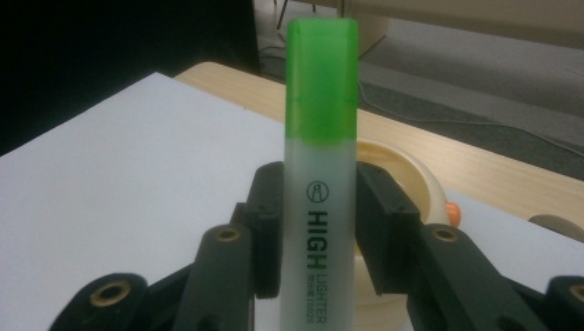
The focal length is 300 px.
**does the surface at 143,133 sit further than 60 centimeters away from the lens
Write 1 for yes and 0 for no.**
0

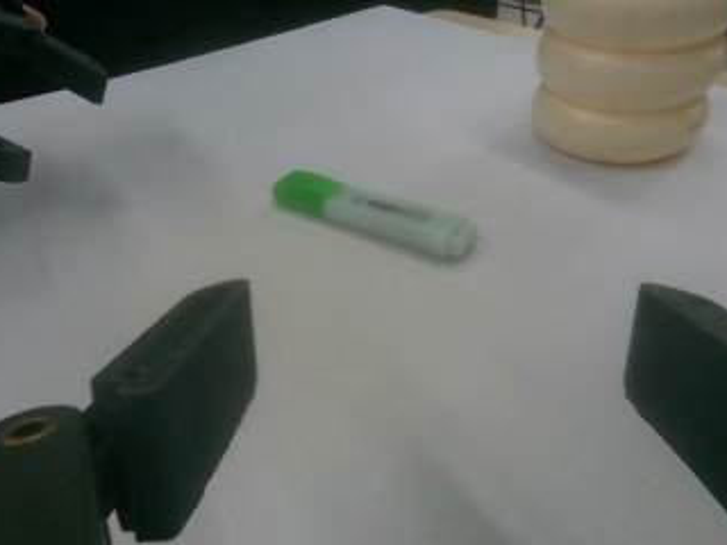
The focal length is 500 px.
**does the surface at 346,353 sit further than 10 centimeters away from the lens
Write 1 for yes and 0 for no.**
1

